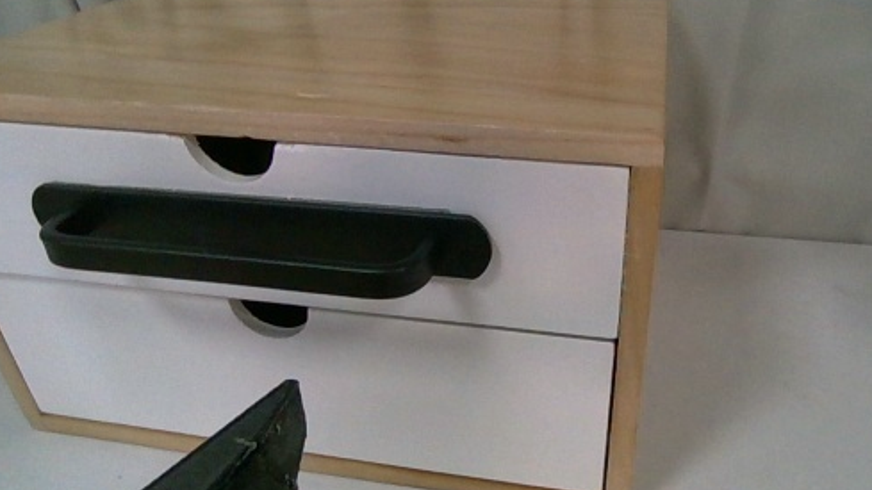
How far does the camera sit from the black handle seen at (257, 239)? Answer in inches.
11.3 inches

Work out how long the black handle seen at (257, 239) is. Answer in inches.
7.3 inches

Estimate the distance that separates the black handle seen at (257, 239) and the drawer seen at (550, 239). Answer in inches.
4.7 inches

